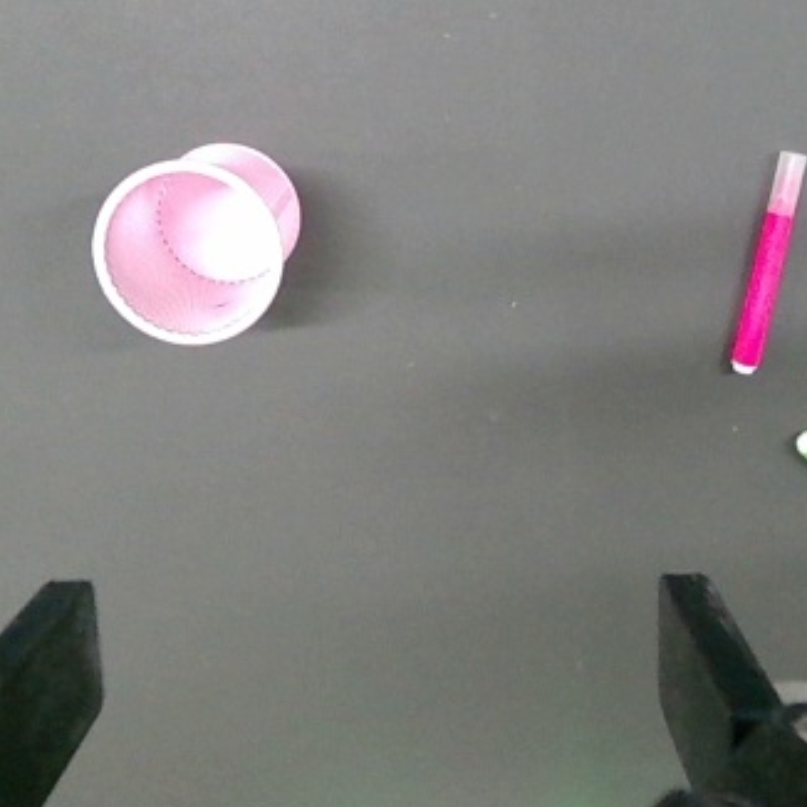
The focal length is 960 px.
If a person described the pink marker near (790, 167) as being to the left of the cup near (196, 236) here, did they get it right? No.
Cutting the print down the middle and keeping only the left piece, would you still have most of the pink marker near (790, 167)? No.
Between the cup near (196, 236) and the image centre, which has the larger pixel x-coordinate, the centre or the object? The centre.
